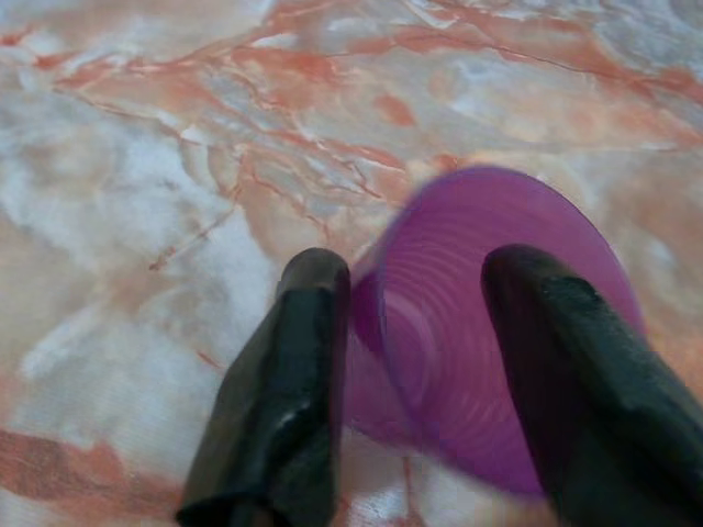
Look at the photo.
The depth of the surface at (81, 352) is 0.159 m.
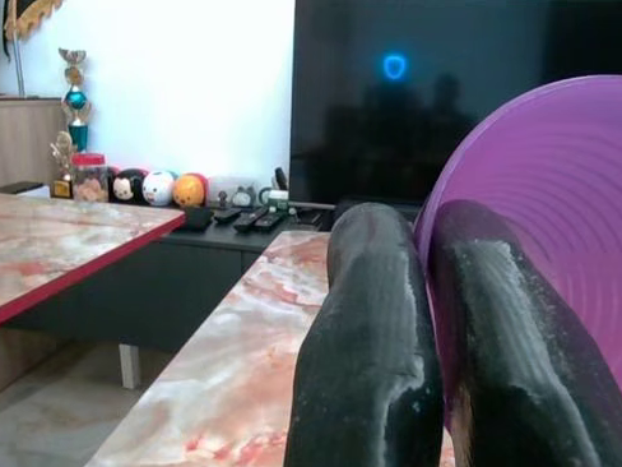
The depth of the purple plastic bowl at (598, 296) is 0.133 m.
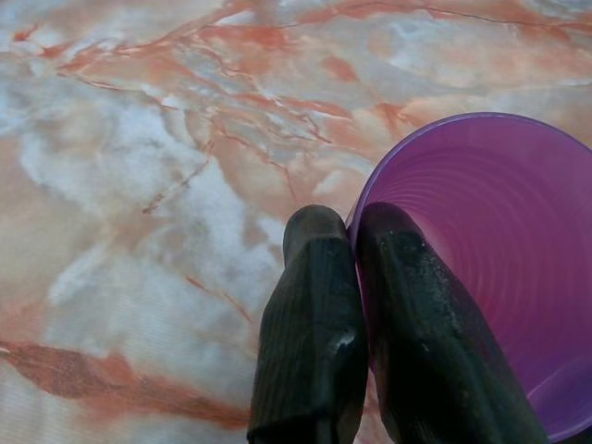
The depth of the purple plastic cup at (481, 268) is 0.139 m.
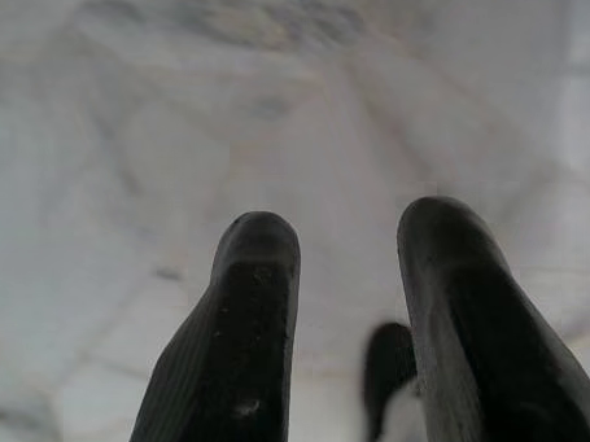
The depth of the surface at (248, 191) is 0.677 m.
